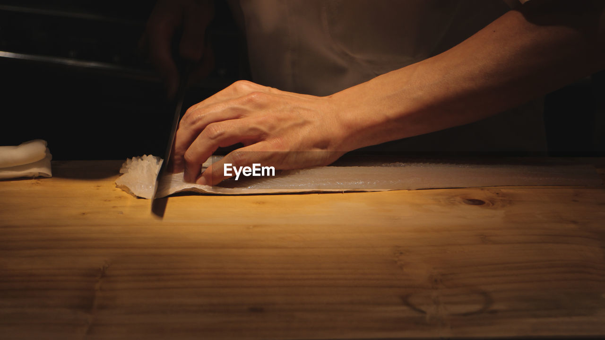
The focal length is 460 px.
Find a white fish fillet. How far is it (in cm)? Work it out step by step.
Pixel: (358, 178)
Edge pixels: (116, 181), (598, 178)
Size in the image = sqrt((598 - 116)**2 + (181 - 178)**2) = 482 px
Real size ~ 45.6 cm
Distance from the camera = focal length * real size / size in the image = 460 * 45.6 / 482 = 43.5 cm
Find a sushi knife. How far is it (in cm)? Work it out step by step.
Pixel: (173, 130)
Edge pixels: (155, 214), (186, 65)
Size in the image = sqrt((186 - 155)**2 + (214 - 65)**2) = 152 px
Real size ~ 14.0 cm
Distance from the camera = focal length * real size / size in the image = 460 * 14.0 / 152 = 42.4 cm
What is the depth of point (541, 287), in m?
0.294
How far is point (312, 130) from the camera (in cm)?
43.4
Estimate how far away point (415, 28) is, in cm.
55.0
